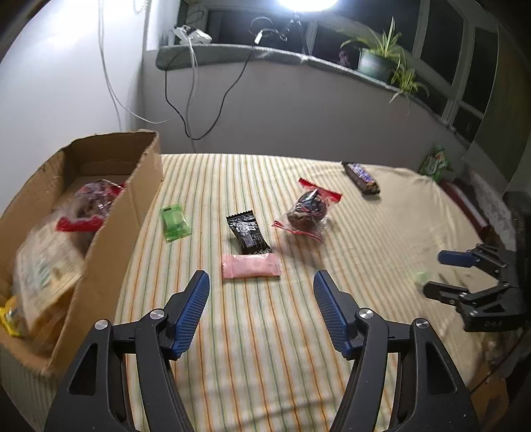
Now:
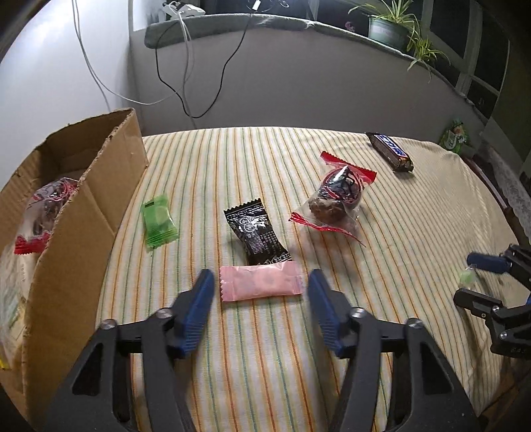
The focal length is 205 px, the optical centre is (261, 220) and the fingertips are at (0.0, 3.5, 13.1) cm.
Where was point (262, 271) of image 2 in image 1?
[252, 259]
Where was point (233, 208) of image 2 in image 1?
[232, 215]
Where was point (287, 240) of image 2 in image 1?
[270, 240]
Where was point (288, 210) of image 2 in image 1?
[271, 219]
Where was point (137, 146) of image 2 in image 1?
[158, 163]
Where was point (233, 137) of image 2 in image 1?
[232, 163]
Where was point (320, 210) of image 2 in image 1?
[294, 219]
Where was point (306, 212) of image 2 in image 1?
[285, 221]
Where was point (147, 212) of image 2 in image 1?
[166, 215]
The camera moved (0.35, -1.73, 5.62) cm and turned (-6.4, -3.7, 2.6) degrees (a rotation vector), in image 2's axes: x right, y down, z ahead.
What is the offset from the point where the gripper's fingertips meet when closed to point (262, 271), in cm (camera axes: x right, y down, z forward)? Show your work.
Match in image 1: (252, 259)
Lens distortion: small
Corrected for the turn = (252, 259) rotated by (6.4, 3.7, -2.6) degrees = (267, 236)
Shift in y = 236 − 271 = -35 px
Pixels from centre = 236 − 220 = 16 px
Depth = (focal length × move down − pixels from centre × move ahead) / shift = (205 × (-1.73) − 16 × 5.62) / (-35) = (-354.65 − 89.92) / (-35) = -444.57 / (-35) = 12.7 cm
Right of the camera = (x − centre x) × depth / focal length = (262 − 261) × 12.7 / 205 = 0.1 cm
Down from the camera = (y − centre y) × depth / focal length = (271 − 220) × 12.7 / 205 = 3.2 cm
Offset = (right, down, depth) − fingertips = (0.1, 3.2, 12.7) − (0.0, 3.5, 13.1) = (0.1, -0.3, -0.4) cm
Between the fingers? yes
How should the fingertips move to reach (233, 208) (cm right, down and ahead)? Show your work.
Match in image 1: (232, 215)
Lens distortion: small
Corrected for the turn = (232, 215) rotated by (6.4, 3.7, -2.6) degrees = (244, 193)
Shift in y = 193 − 208 = -15 px
Pixels from centre = 193 − 220 = -27 px
Depth = (focal length × move down − pixels from centre × move ahead) / shift = (205 × (-1.73) − (-27) × 5.62) / (-15) = (-354.65 − (-151.74)) / (-15) = -202.91 / (-15) = 13.5 cm
Right of the camera = (x − centre x) × depth / focal length = (233 − 261) × 13.5 / 205 = -1.8 cm
Down from the camera = (y − centre y) × depth / focal length = (208 − 220) × 13.5 / 205 = -0.8 cm
Offset = (right, down, depth) − fingertips = (-1.8, -0.8, 13.5) − (0.0, 3.5, 13.1) = (-1.8, -4.3, 0.4) cm
Between the fingers? no
